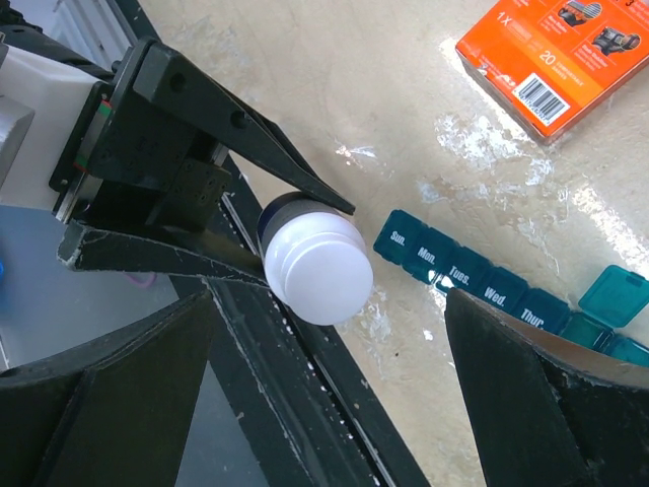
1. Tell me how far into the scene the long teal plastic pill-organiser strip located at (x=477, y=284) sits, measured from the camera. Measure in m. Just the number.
0.287
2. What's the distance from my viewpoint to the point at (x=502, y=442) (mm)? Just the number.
100
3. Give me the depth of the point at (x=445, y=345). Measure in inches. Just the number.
12.6
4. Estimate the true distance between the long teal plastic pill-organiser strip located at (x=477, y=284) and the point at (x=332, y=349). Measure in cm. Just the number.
15.1
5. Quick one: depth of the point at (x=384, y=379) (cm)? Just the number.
34.5
